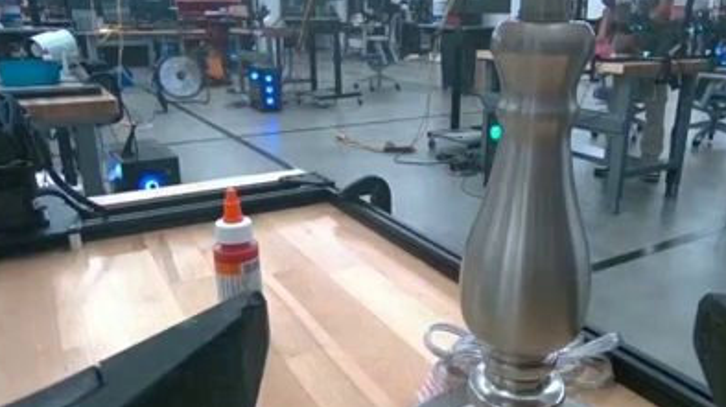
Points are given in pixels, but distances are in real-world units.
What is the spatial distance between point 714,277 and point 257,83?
12.317ft

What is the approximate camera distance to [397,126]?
4614mm

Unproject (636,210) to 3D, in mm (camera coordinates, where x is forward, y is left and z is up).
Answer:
(3265, -1554, -40)

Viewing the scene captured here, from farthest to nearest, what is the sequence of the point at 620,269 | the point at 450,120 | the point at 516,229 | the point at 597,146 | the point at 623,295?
1. the point at 450,120
2. the point at 597,146
3. the point at 620,269
4. the point at 623,295
5. the point at 516,229

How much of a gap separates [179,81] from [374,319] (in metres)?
4.84

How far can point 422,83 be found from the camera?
535.4cm

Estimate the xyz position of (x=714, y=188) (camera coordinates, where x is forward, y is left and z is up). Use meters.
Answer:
(3.650, -2.256, 0.099)

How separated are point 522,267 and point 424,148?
158.07 inches

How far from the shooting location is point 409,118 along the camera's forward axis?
4.76 metres

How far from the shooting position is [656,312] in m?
2.16

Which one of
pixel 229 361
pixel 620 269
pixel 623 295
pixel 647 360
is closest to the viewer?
pixel 229 361

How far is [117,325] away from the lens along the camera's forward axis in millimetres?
520

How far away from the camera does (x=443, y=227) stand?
9.045ft

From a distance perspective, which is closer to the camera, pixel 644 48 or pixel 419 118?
pixel 644 48

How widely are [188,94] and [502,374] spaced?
5.15 meters

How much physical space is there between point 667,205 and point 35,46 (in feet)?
10.46

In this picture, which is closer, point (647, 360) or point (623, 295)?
point (647, 360)

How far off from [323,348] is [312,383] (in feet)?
0.15

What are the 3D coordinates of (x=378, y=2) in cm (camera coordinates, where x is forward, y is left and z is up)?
(510.0, -14.6, 167.7)

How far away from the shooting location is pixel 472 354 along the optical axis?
37.0cm

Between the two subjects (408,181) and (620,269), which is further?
(408,181)

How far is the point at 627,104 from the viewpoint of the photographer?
10.742ft

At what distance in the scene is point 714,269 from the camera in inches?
98.65
